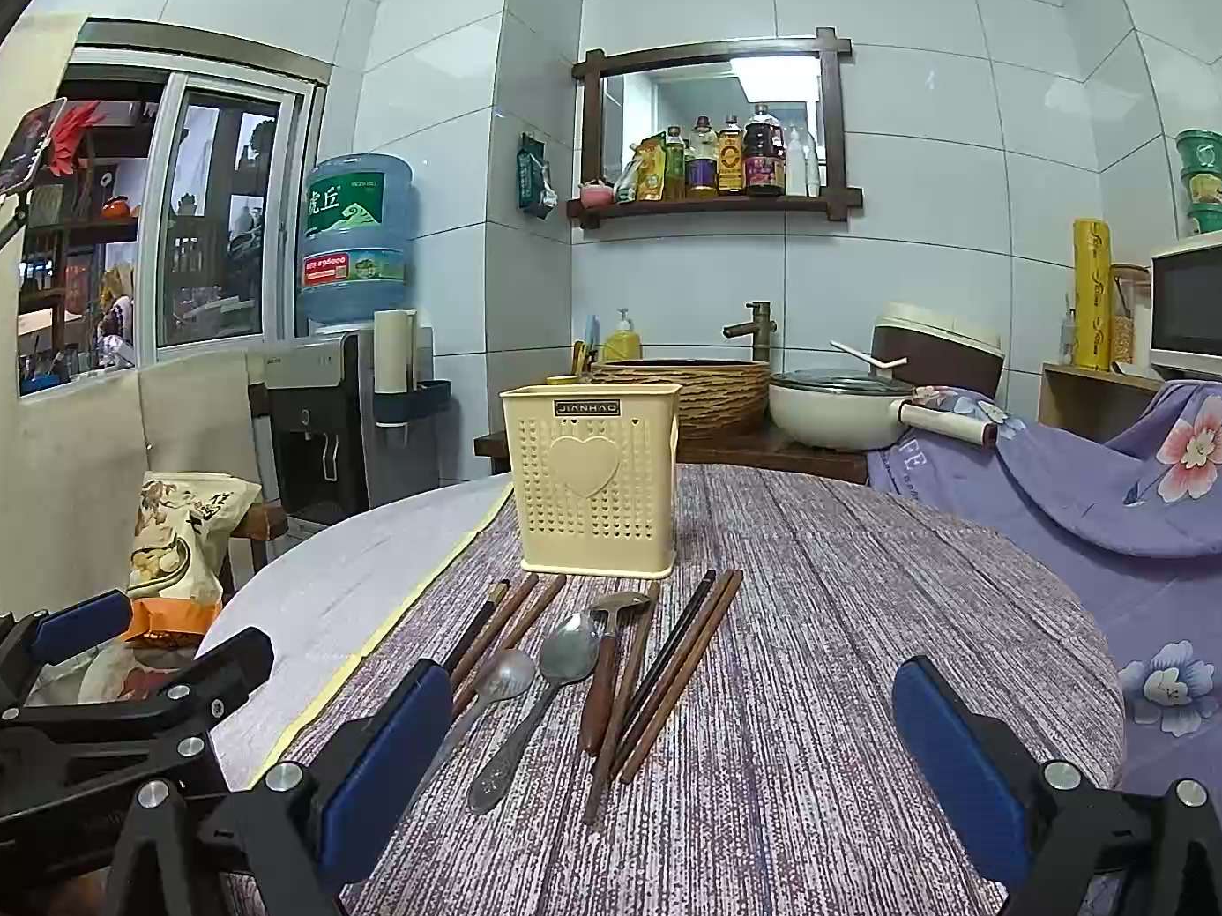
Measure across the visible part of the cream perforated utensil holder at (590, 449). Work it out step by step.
True span: about 13.3 cm
Edge pixels: (514, 480), (674, 480)
Span in the image = 674 - 514 = 160 px
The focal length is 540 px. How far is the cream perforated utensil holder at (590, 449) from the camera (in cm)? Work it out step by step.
Distance from the camera = focal length * true span / span in the image = 540 * 13.3 / 160 = 44.9 cm
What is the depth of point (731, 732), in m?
0.265
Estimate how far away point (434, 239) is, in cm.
107.5
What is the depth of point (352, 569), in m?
0.449
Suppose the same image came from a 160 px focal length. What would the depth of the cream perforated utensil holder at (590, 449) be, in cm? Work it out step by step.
Distance from the camera = focal length * true span / span in the image = 160 * 13.3 / 160 = 13.3 cm
